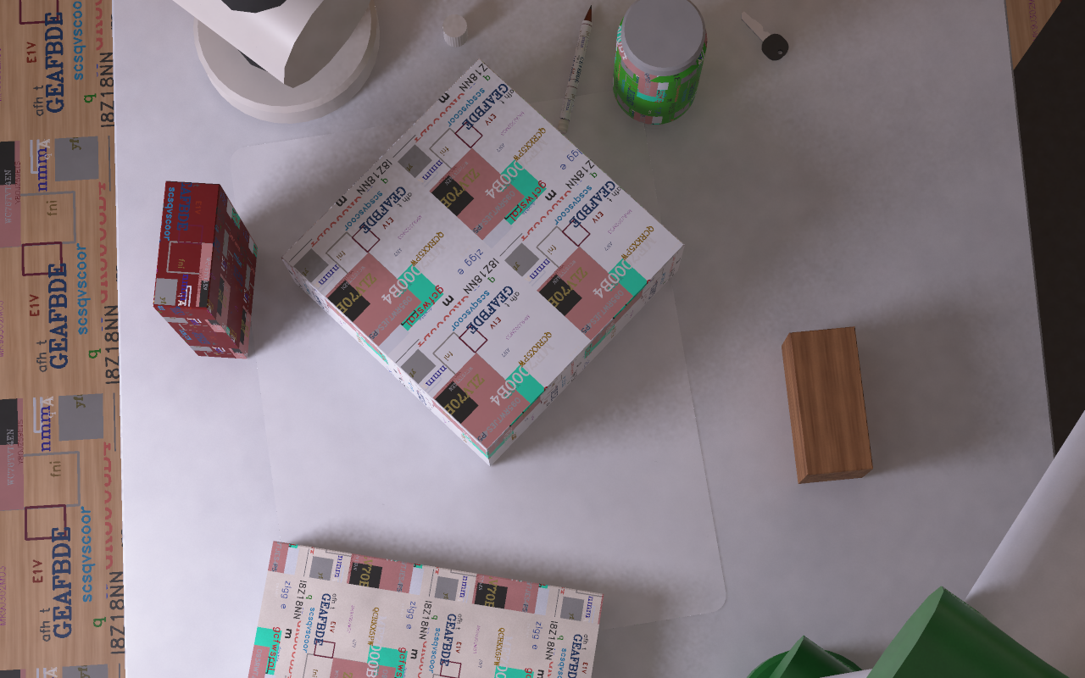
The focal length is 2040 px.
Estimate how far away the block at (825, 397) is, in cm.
148.2
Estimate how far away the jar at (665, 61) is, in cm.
145.4
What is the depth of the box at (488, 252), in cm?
146.9
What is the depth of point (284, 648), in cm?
145.6
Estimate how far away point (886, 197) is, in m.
1.556
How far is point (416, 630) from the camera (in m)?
1.458
